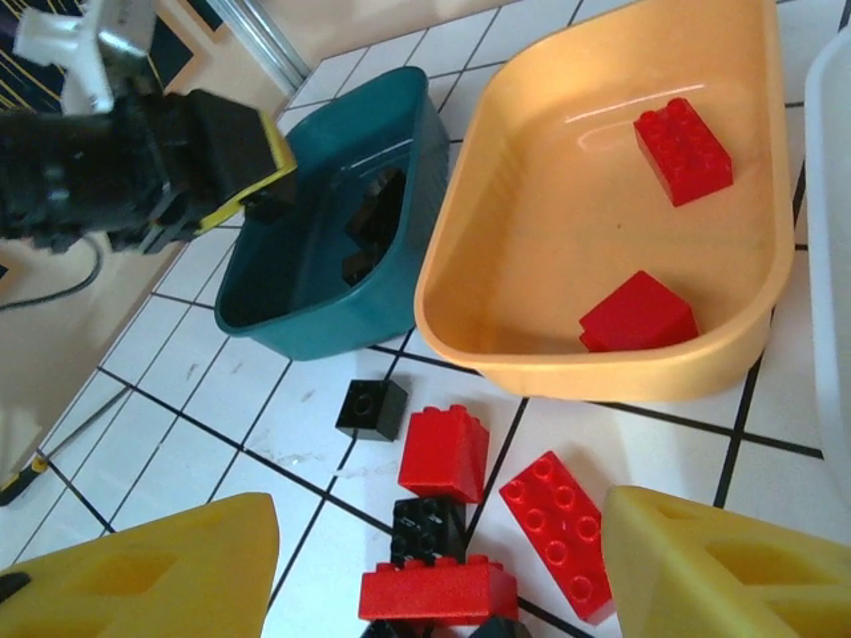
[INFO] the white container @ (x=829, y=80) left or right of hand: right
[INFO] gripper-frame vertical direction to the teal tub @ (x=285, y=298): down
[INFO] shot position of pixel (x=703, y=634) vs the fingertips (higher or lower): lower
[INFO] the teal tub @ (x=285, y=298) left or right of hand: left
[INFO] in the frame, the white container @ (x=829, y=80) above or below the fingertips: above
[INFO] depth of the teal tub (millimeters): 429
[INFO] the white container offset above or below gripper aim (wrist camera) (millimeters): up by 67
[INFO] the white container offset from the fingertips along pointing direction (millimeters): 173
